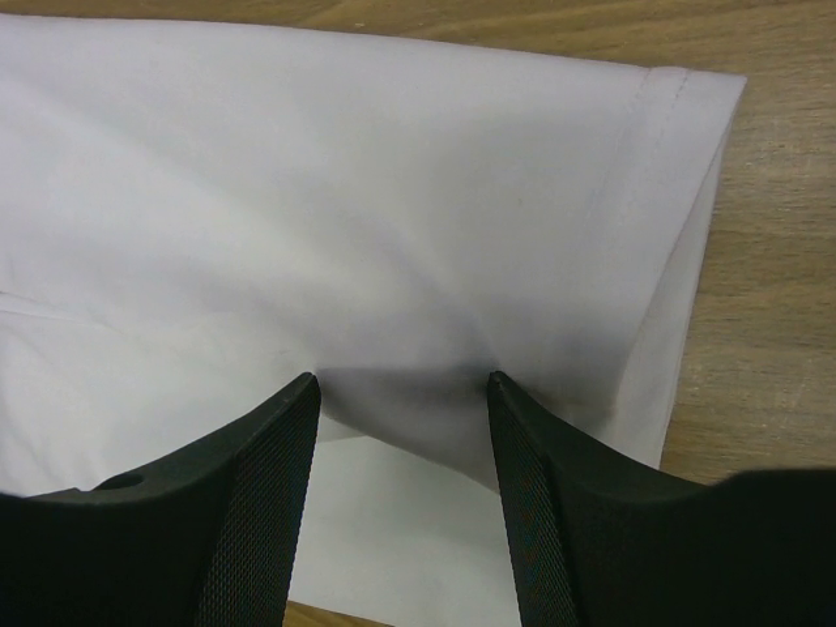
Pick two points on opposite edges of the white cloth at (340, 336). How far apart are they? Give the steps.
Actual size: about 19.4 cm
Edges: (312, 602), (373, 37)
Size in the image = sqrt((373 - 312)^2 + (602 - 37)^2) = 568 px
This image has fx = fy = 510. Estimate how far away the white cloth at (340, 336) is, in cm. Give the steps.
Distance from the camera = focal length * actual size / size in the image = 510 * 19.4 / 568 = 17.4 cm
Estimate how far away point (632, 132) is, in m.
0.124
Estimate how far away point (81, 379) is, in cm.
20.6
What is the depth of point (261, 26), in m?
0.152
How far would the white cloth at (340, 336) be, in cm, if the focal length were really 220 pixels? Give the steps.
Distance from the camera = focal length * actual size / size in the image = 220 * 19.4 / 568 = 7.5 cm
